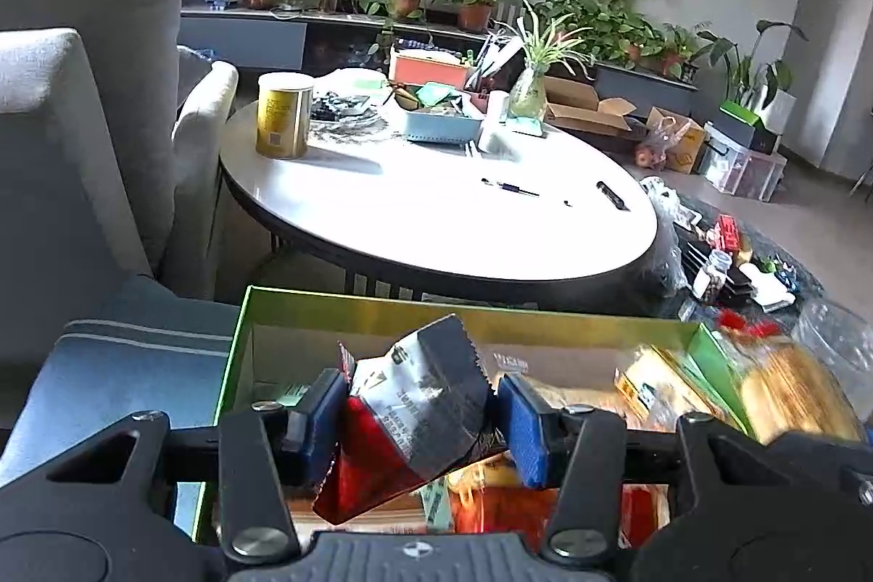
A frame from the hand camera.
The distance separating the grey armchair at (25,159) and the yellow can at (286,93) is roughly 50.8 cm.
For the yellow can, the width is 7.8 cm.
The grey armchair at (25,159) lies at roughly 26.5 cm from the camera.
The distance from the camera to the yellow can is 74.0 cm.
